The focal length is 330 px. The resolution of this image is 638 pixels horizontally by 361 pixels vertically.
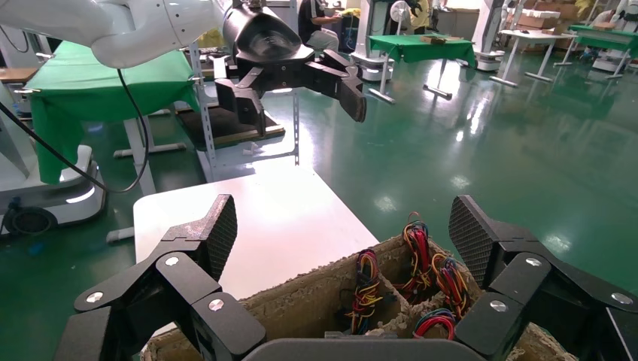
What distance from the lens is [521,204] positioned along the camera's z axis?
232.3 cm

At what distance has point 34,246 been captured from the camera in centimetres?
172.1

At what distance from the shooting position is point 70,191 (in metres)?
1.791

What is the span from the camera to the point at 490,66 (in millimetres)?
5817

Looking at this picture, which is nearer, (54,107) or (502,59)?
(54,107)

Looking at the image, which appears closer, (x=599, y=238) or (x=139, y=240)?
(x=139, y=240)

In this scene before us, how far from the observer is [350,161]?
2.727 meters

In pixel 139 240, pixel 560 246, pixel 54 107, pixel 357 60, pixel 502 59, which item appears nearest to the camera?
pixel 139 240

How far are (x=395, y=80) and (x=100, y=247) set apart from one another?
13.796ft

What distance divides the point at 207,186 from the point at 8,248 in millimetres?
1470

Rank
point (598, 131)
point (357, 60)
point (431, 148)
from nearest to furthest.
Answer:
point (431, 148) → point (598, 131) → point (357, 60)

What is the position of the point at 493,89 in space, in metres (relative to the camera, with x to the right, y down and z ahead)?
(2.458, -1.355, 4.678)

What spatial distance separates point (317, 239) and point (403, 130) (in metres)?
2.634

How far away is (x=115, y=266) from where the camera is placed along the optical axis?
5.310 feet

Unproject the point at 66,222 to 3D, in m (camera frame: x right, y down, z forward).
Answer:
(-1.419, 0.211, 1.806)

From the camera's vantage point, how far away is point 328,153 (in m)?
2.847

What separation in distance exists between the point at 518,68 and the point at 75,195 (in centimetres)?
662.4

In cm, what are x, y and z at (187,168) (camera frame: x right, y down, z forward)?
(-95.1, -11.5, 232.2)

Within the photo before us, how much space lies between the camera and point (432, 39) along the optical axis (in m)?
3.802

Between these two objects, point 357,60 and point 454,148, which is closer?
point 454,148

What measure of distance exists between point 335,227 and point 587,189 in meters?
2.632

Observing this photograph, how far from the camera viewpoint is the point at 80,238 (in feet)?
5.825

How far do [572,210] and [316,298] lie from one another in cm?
255.9
